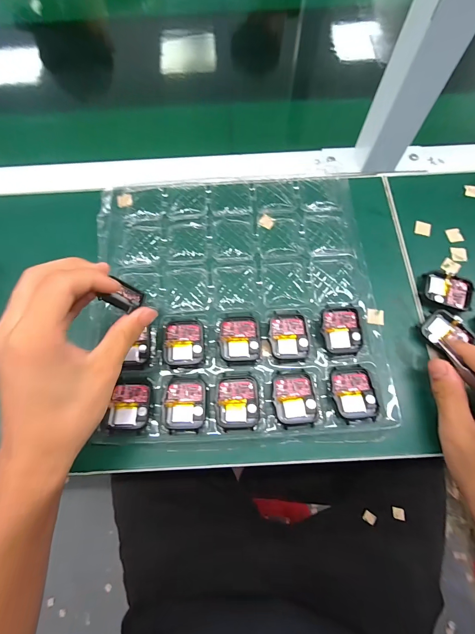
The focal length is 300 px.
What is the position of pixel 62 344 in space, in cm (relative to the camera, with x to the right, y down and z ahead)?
(-11.2, 1.7, 19.4)

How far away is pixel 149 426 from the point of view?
10.40 inches

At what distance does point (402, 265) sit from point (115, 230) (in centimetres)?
30.3

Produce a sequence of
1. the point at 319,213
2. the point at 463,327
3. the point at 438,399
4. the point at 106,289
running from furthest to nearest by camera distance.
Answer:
the point at 319,213, the point at 463,327, the point at 438,399, the point at 106,289

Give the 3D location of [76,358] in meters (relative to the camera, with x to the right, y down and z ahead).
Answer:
(-0.106, 0.028, 0.201)

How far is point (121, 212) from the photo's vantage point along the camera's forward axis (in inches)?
13.27

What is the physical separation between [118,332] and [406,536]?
0.521 meters

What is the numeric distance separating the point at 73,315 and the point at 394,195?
0.356m

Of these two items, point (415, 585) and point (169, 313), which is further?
point (415, 585)

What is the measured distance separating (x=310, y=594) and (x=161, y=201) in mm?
508

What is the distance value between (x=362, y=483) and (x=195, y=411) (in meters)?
0.396

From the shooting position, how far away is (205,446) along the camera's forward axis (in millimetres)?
257

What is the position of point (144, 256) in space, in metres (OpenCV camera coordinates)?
(-0.099, -0.065, 0.324)

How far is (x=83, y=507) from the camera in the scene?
2.946 feet

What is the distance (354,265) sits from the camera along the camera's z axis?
0.309m

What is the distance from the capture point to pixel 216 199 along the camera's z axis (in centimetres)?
34.2

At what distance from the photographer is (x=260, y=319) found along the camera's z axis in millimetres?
286

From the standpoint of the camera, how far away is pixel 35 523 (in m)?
0.202

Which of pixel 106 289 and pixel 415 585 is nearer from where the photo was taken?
pixel 106 289

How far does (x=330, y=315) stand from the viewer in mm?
285

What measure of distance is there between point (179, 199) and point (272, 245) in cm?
12.0

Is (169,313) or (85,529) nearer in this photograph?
(169,313)

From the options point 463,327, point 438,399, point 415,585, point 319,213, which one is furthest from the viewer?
point 415,585
